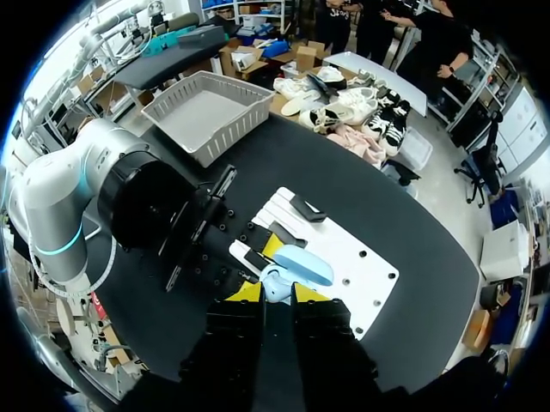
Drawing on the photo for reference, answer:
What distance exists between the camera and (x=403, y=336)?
0.828 feet

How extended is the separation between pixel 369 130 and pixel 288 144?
54.0 cm

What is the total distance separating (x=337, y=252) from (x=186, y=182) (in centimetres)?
26.8

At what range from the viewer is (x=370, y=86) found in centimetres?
80.1

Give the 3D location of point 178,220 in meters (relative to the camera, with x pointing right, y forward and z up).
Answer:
(-0.088, 0.141, -0.004)

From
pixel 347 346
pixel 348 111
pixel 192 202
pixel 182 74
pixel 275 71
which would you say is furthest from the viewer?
pixel 275 71

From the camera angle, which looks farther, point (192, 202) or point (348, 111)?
point (348, 111)

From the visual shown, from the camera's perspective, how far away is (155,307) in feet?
0.89

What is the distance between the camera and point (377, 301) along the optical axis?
27.2cm

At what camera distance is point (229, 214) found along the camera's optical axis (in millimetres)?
152

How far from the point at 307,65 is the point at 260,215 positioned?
1632 mm

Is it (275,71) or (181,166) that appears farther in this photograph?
(275,71)

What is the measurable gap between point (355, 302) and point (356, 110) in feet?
2.66

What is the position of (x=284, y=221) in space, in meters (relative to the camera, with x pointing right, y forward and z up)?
(0.010, 0.327, -0.011)

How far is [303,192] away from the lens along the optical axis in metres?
0.36

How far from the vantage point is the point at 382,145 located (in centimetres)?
67.4

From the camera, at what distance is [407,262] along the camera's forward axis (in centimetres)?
30.7

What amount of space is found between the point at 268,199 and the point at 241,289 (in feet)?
0.76

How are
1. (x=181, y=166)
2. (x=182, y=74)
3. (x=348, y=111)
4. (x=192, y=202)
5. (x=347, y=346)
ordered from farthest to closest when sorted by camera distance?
(x=182, y=74) > (x=348, y=111) > (x=181, y=166) > (x=192, y=202) > (x=347, y=346)

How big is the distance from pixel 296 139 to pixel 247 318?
401mm

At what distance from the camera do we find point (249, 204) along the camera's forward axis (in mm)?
346

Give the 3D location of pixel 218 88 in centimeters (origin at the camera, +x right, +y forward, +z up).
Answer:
(-19.1, 45.1, 40.5)
